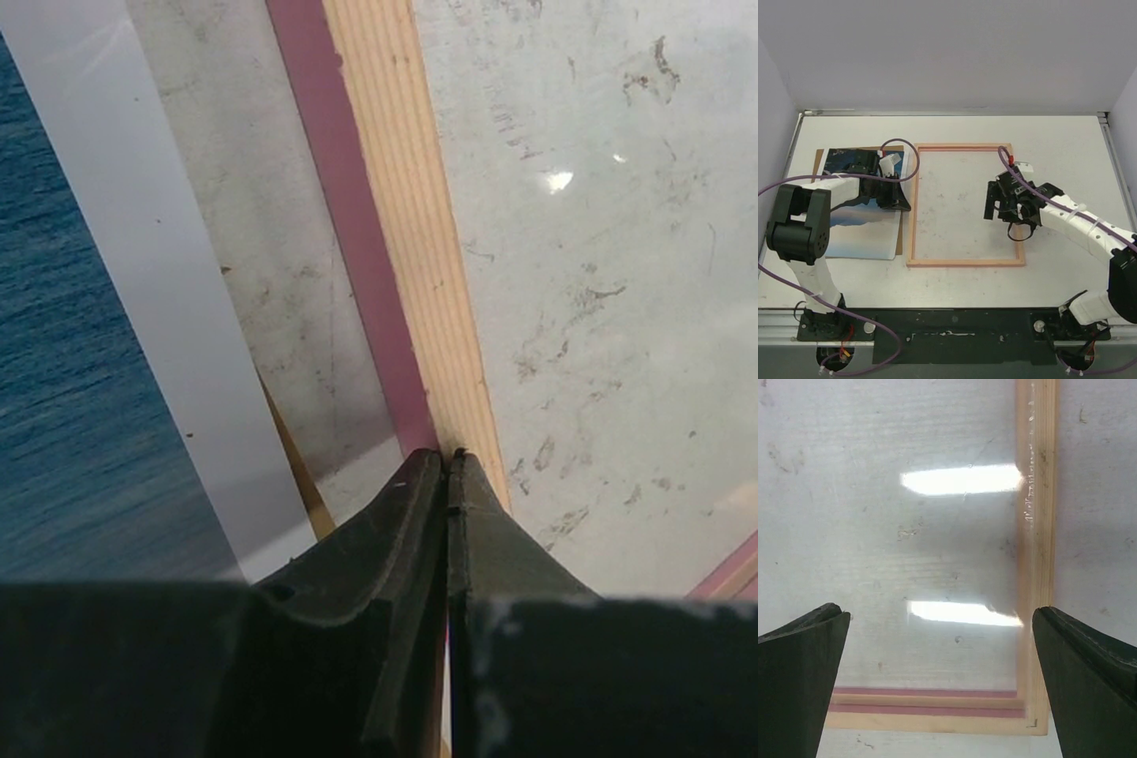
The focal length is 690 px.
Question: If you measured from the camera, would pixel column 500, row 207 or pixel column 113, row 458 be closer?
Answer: pixel column 113, row 458

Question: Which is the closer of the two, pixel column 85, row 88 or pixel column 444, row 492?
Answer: pixel column 85, row 88

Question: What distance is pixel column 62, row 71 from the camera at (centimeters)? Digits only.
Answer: 10.2

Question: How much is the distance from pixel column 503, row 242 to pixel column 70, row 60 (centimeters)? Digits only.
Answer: 9.3

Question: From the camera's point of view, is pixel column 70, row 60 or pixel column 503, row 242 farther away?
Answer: pixel column 503, row 242

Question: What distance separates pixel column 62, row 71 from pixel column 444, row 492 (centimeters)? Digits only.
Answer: 9.0

